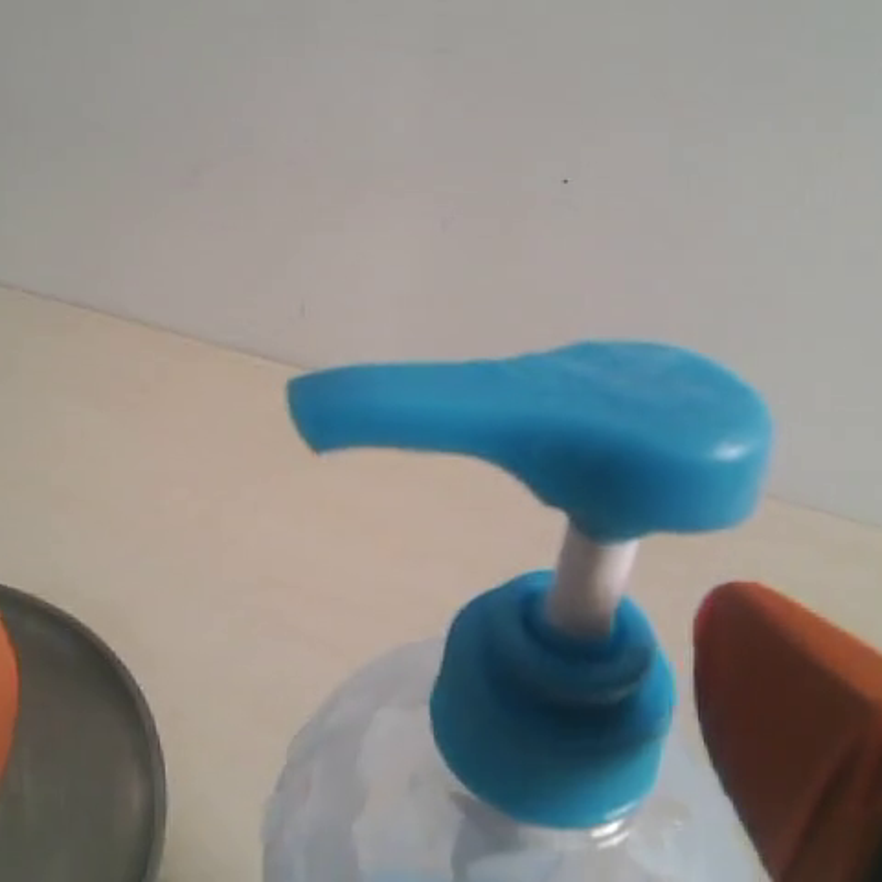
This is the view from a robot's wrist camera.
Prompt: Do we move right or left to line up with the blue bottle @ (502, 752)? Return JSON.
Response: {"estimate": "right"}

